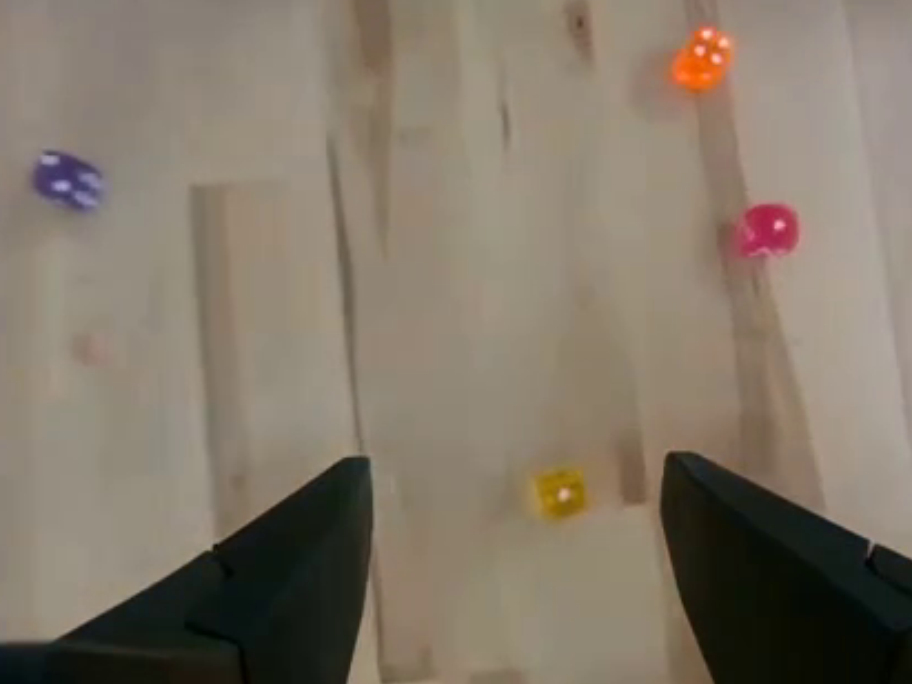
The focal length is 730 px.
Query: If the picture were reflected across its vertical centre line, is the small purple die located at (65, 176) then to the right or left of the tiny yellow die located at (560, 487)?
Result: Right
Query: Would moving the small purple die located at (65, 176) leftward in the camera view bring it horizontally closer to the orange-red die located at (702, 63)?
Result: No
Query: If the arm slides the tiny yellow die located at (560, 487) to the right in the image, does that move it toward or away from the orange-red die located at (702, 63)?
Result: Toward
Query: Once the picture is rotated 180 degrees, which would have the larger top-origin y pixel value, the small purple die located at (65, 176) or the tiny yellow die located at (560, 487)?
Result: The small purple die
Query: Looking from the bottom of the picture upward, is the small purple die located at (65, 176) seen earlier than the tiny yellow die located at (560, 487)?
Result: No
